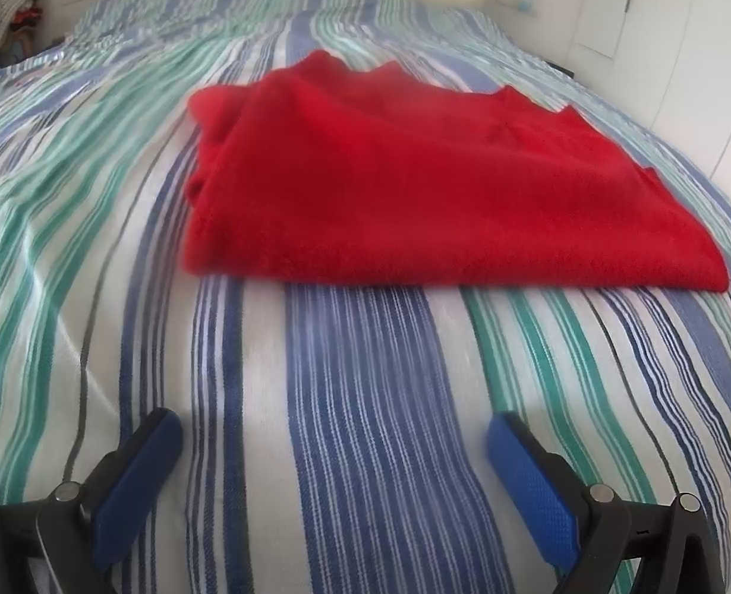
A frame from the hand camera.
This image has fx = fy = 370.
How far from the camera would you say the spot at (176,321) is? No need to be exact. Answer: The camera is 4 inches from the spot at (176,321).
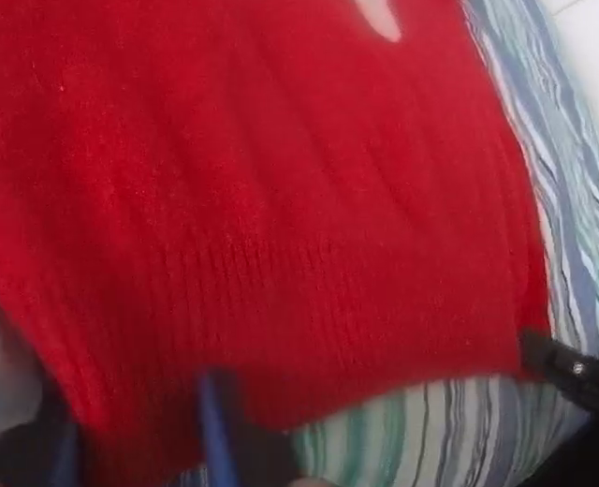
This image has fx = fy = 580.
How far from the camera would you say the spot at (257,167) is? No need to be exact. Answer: The camera is 6 inches from the spot at (257,167).
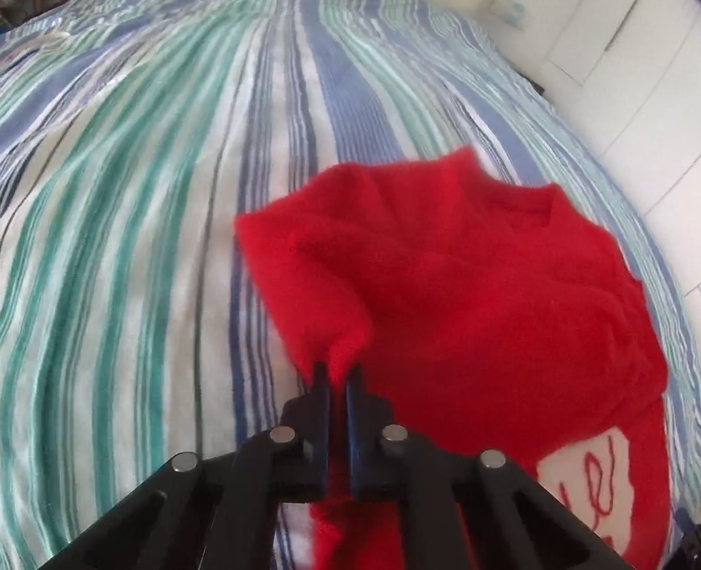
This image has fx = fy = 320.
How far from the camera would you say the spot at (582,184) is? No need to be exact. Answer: The camera is 14 inches from the spot at (582,184).
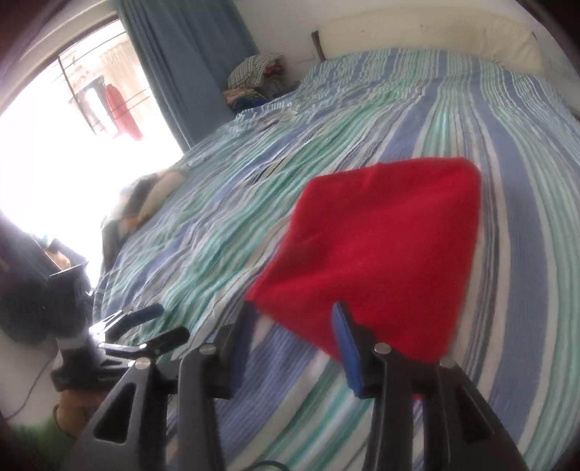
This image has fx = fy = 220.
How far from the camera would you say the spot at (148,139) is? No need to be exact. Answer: The camera is 80 inches from the spot at (148,139).
